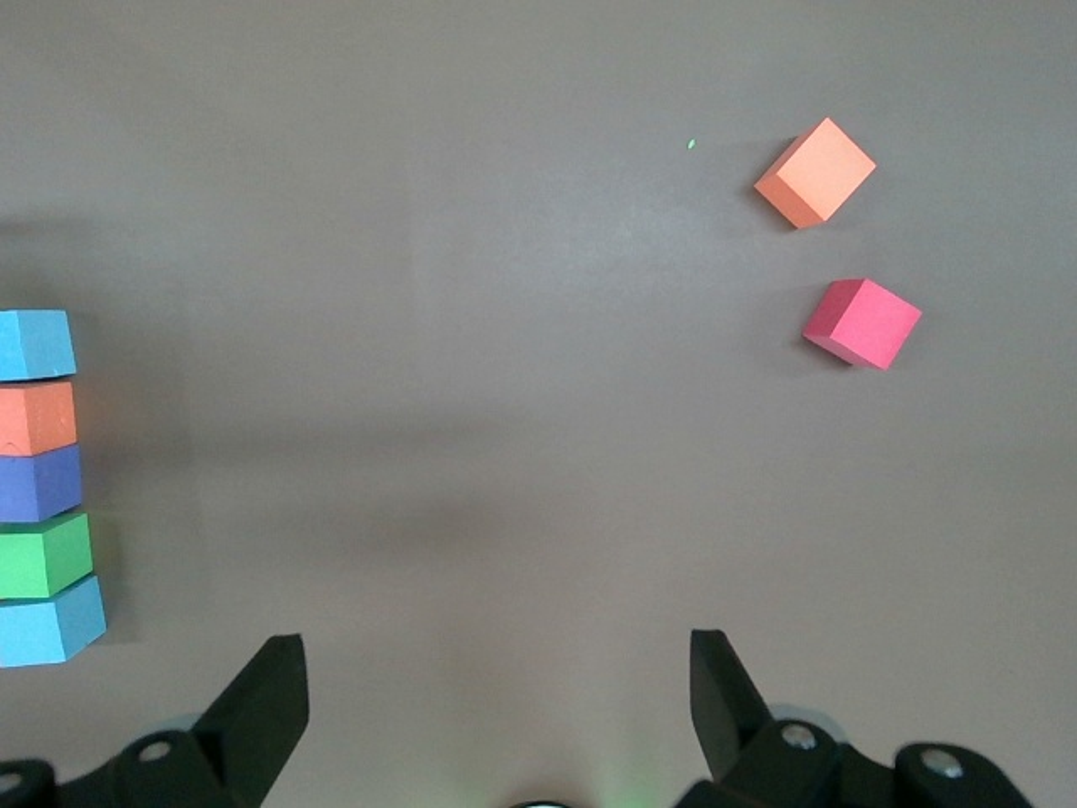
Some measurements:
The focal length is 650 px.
Hey, how wide's the red cube @ column 862, row 322 (centimetres)? Answer in a sentence. -> It's about 8.2 centimeters across.
Report the depth value at the red cube @ column 862, row 322. Use centimetres. Tell me briefly. -> 57.2 centimeters, roughly.
depth from camera for the orange cube @ column 815, row 170
Use centimetres. Tell me briefly. -> Somewhere near 54.6 centimeters.
